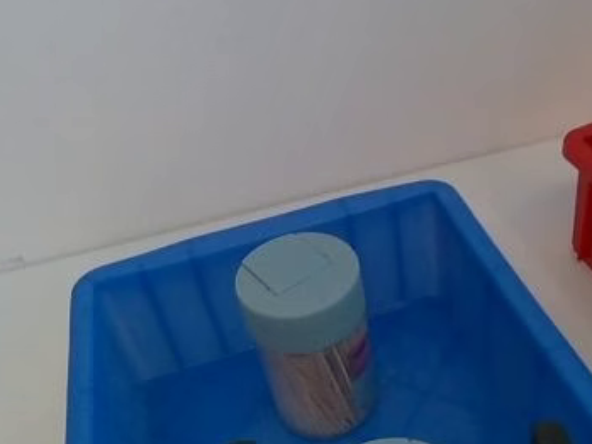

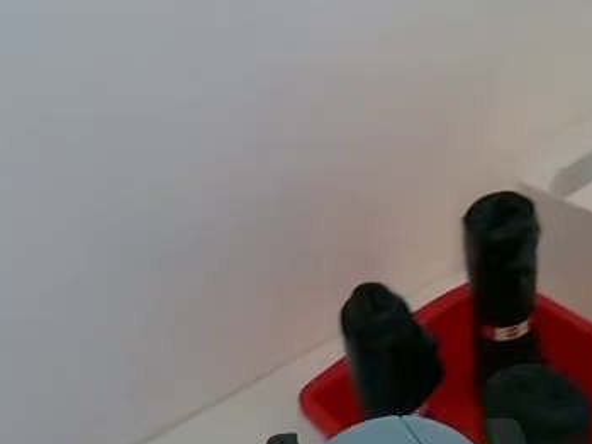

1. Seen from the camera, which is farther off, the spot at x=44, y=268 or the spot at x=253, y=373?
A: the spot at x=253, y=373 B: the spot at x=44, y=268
A
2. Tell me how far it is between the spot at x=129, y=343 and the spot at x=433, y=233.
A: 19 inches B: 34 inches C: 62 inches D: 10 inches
D
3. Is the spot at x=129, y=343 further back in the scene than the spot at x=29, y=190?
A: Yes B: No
A
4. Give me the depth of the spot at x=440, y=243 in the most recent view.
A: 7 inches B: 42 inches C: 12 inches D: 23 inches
D
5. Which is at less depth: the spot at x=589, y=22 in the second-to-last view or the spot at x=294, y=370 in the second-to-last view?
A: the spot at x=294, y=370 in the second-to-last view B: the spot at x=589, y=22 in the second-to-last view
A
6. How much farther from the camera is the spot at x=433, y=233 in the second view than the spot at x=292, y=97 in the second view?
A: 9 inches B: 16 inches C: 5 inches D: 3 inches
C
